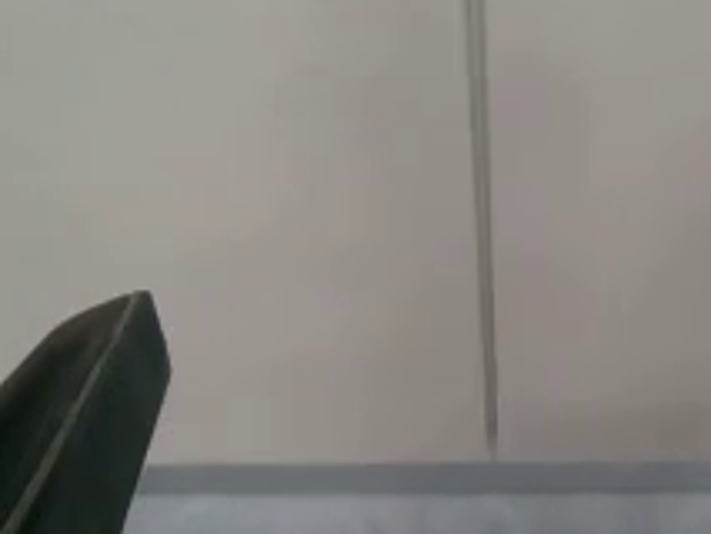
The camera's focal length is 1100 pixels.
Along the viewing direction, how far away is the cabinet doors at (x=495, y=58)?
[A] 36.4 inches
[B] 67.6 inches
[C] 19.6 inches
[C] 19.6 inches
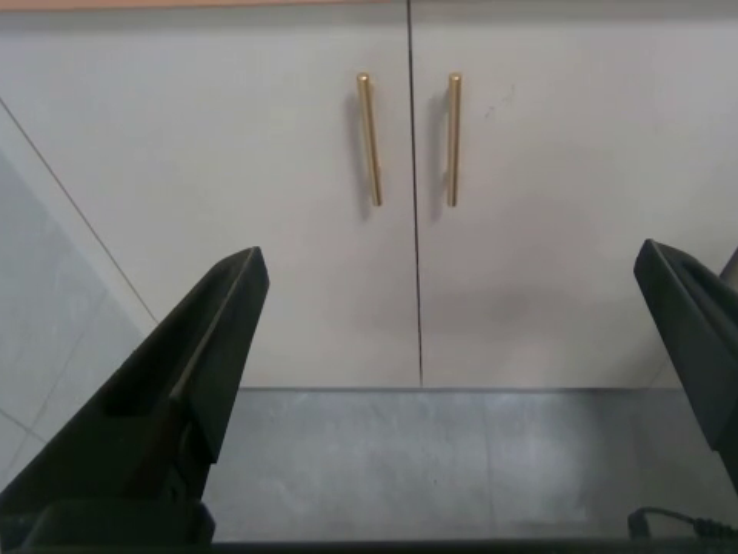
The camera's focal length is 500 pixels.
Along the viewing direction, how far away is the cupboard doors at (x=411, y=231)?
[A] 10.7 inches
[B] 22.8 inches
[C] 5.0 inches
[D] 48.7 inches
[B] 22.8 inches
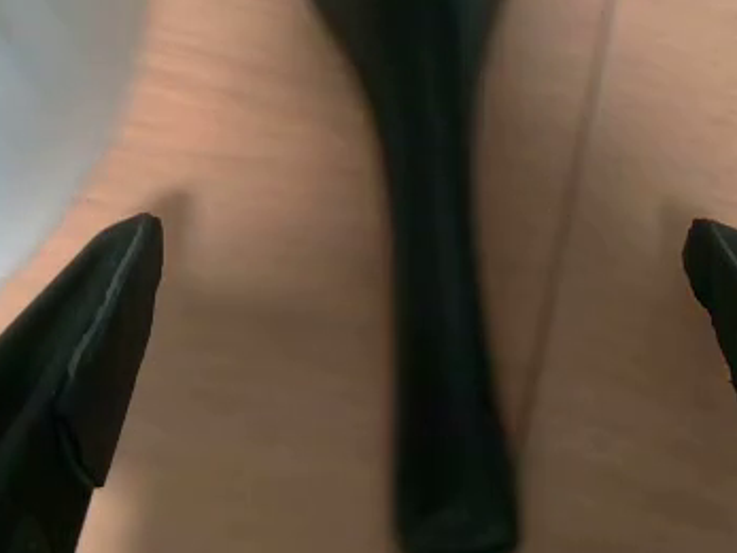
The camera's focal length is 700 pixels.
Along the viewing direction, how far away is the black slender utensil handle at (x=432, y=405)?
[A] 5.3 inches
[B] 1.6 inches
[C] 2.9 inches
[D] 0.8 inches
[A] 5.3 inches
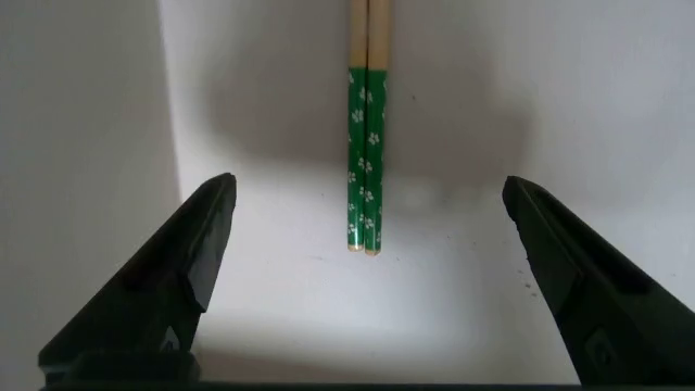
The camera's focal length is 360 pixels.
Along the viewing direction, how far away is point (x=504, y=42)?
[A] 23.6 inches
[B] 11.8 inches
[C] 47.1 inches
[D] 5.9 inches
[D] 5.9 inches
